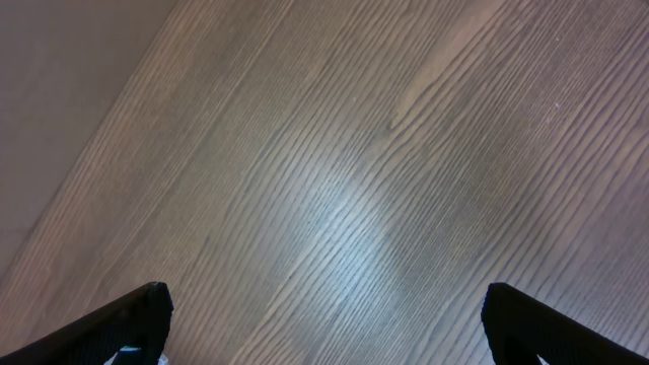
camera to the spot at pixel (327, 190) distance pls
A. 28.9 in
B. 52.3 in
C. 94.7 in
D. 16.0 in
D.
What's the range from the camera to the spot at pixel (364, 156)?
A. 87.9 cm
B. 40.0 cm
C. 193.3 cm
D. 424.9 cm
B.
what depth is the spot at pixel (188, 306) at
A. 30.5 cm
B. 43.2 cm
B.
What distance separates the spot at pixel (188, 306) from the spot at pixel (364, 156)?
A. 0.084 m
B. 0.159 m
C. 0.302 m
C.
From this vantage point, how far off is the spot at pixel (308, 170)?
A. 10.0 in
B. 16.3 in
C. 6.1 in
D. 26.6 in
B.
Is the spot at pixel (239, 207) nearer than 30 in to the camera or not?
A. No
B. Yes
B.
